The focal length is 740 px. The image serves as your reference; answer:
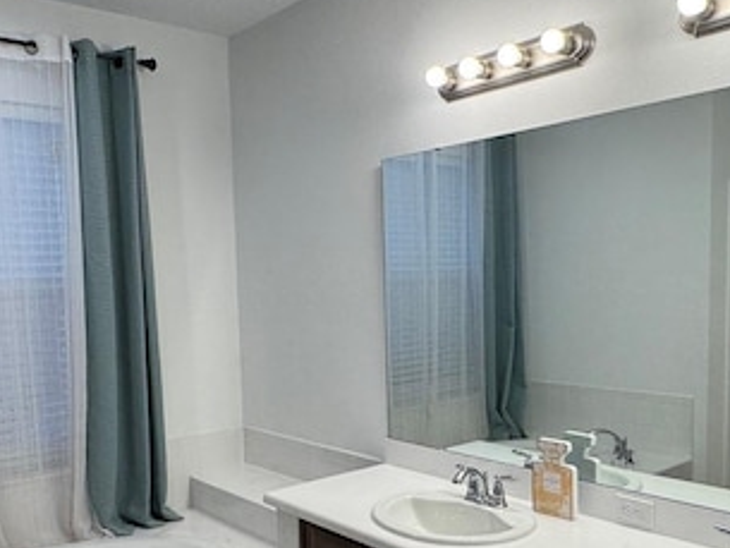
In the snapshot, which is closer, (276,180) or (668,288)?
(668,288)

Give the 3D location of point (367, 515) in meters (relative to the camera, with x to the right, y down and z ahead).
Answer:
(0.01, 0.68, 1.99)

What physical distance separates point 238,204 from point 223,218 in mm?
90

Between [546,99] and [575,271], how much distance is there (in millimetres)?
489

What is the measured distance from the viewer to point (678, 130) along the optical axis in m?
1.84

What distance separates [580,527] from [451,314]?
810 millimetres

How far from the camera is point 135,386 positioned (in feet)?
9.41

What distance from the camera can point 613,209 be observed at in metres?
2.00

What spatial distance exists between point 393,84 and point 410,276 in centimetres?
65

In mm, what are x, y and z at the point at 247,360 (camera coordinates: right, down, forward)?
(-532, 399, 3302)

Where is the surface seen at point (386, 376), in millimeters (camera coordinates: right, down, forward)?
(76, 377, 2622)

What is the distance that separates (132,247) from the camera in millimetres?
2868

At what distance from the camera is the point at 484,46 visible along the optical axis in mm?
2276

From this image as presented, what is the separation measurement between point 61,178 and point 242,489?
138 centimetres

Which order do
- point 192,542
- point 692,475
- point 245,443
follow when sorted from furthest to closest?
point 245,443 > point 192,542 > point 692,475

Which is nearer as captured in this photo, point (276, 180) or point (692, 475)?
point (692, 475)

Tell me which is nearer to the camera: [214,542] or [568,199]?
[568,199]

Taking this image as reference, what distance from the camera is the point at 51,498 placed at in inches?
107

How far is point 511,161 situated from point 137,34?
1716mm

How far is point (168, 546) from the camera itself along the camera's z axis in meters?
2.65

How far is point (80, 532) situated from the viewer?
2.73 metres

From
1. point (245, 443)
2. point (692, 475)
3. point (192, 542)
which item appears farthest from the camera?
point (245, 443)

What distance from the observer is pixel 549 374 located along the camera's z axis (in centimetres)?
216
